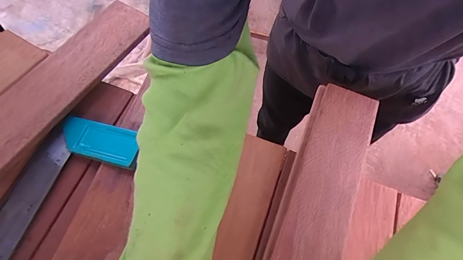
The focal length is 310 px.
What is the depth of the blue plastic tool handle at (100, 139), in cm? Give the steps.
Opposite edges: (62, 131), (138, 150)
Actual size ≈ 8.4 cm
Size in pixels = √((138 - 62)² + (150 - 131)²) = 78 px
Depth = focal length × actual size / size in pixels = 310 × 8.4 / 78 = 33.4 cm
